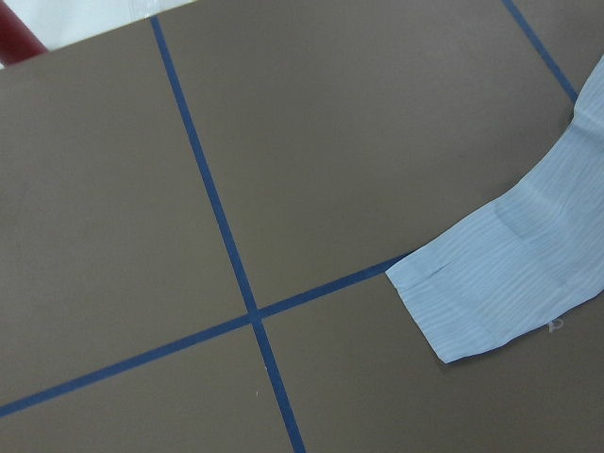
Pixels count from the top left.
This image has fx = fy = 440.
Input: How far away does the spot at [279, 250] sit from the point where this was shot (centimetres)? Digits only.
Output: 42.9
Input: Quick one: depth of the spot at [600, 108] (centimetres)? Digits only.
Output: 45.0
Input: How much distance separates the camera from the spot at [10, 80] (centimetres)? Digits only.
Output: 49.8
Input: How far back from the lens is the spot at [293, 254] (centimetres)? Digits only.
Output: 42.7
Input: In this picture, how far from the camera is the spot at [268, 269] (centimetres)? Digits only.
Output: 42.4
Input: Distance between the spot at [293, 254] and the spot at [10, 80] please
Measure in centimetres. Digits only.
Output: 38.4
